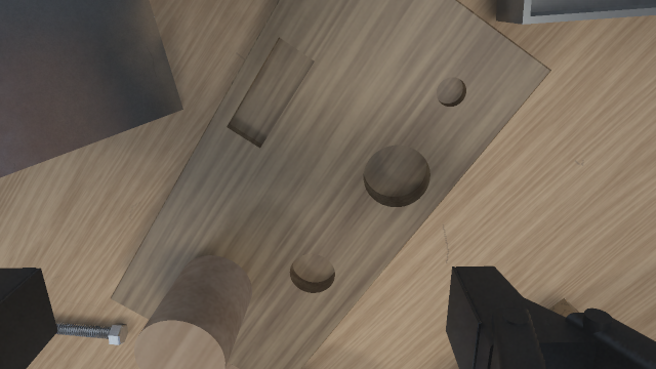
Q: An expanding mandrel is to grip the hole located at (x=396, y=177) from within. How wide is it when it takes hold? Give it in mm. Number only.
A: 25
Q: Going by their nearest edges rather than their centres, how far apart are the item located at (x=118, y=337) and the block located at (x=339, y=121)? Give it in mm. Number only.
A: 29
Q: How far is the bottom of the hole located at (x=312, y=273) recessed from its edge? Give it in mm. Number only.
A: 8
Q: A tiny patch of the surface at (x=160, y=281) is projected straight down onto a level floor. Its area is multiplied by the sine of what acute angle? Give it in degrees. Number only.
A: 90
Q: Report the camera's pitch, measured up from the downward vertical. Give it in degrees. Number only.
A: 22
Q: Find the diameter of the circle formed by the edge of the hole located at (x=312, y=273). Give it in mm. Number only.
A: 19
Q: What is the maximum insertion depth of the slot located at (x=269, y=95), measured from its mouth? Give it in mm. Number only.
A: 5
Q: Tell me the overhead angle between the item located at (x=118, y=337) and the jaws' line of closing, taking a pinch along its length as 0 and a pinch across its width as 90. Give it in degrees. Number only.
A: 4
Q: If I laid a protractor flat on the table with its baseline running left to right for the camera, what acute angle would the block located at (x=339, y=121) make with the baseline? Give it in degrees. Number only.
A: 57
